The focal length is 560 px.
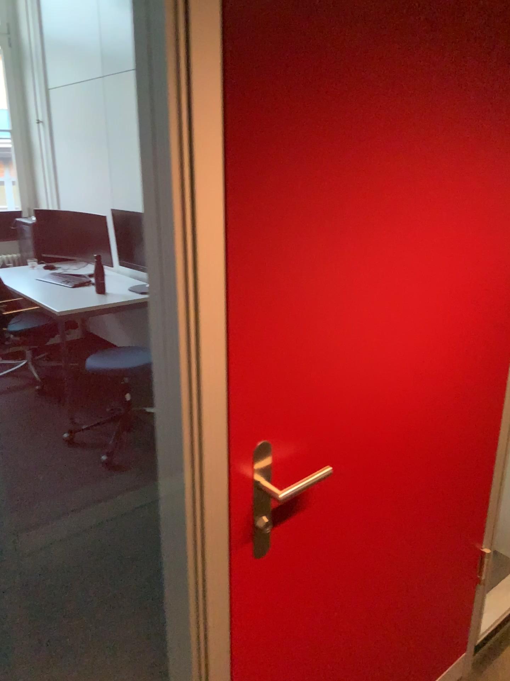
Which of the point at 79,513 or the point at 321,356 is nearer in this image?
the point at 321,356

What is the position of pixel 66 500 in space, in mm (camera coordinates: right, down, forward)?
(-908, 808, 2729)

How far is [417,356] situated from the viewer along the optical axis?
1.23m

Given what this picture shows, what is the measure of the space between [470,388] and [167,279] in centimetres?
95

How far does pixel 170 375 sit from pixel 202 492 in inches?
8.5

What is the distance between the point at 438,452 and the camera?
1.41m

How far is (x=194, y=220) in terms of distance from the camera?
2.60ft

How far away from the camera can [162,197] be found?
78 centimetres

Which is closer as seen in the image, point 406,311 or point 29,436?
point 406,311

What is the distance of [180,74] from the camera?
72 cm

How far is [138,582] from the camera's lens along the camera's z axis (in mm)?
2221

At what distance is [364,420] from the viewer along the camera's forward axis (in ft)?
3.80

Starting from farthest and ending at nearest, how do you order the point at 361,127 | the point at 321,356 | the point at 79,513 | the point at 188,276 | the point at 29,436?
the point at 29,436
the point at 79,513
the point at 321,356
the point at 361,127
the point at 188,276

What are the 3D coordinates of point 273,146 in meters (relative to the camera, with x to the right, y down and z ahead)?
(0.03, -0.28, 0.84)

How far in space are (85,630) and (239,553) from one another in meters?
1.31

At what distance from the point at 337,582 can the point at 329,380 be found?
19.4 inches

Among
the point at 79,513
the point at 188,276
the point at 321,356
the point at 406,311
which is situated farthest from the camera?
the point at 79,513

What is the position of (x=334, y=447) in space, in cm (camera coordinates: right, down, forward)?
(16, 23, 112)

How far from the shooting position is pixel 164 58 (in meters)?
0.71

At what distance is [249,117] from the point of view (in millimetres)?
801

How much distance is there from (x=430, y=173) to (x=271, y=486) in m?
0.67

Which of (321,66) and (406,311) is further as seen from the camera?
(406,311)

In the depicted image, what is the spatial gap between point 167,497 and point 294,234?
1.55 ft
